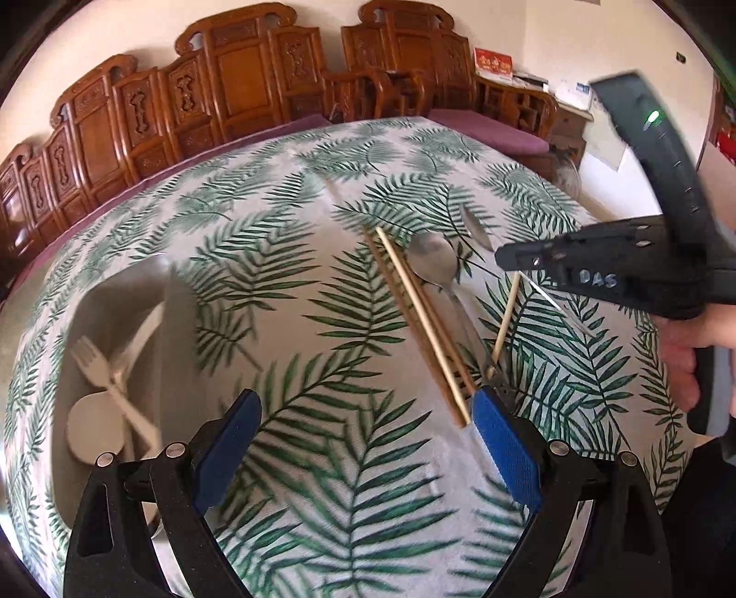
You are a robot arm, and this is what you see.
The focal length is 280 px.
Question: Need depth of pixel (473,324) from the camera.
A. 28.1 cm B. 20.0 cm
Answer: B.

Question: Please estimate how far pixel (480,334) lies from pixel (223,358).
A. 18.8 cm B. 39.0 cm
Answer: A.

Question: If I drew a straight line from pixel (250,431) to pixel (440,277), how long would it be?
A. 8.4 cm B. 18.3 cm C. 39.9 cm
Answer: B.

